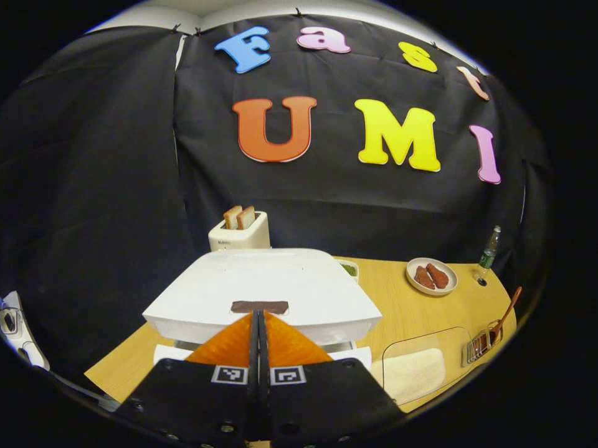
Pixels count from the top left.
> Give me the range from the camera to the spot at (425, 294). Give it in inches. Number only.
18.6
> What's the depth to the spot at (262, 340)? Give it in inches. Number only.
3.9
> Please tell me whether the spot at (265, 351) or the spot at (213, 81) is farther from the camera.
spot at (213, 81)
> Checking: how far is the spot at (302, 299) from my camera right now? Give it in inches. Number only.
7.4
